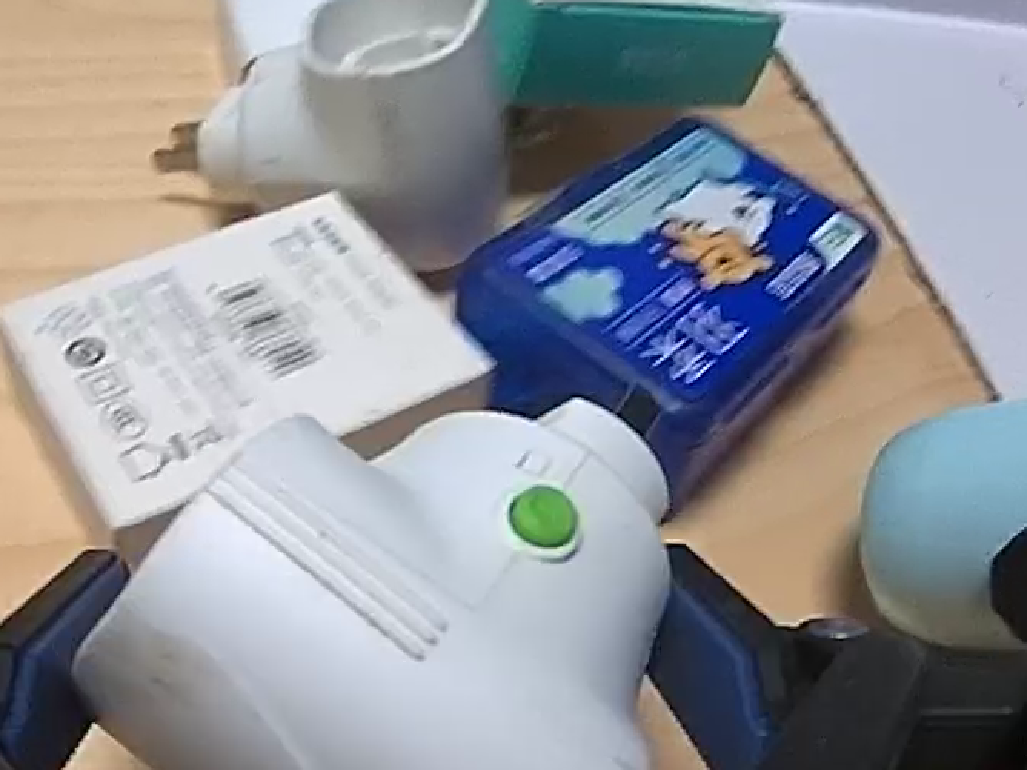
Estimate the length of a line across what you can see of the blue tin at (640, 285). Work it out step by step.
Real span ≈ 5.5 cm
Opposite edges: (528, 214), (791, 382)
Apparent span = sqrt((791 - 528)^2 + (382 - 214)^2) = 312 px
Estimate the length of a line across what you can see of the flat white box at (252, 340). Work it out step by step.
Real span ≈ 6.7 cm
Opposite edges: (38, 429), (411, 275)
Apparent span = sqrt((411 - 38)^2 + (429 - 275)^2) = 404 px
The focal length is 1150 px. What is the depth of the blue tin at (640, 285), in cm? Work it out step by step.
Depth = focal length * real span / apparent span = 1150 * 5.5 / 312 = 20.3 cm
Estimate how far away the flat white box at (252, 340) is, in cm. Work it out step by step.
Depth = focal length * real span / apparent span = 1150 * 6.7 / 404 = 19.1 cm
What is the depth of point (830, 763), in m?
0.08
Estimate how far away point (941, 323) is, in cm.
23.4
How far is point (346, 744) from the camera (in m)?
0.11
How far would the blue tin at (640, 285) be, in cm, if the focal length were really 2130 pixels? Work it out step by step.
Depth = focal length * real span / apparent span = 2130 * 5.5 / 312 = 37.5 cm
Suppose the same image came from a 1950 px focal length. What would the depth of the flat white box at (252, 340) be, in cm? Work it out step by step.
Depth = focal length * real span / apparent span = 1950 * 6.7 / 404 = 32.3 cm
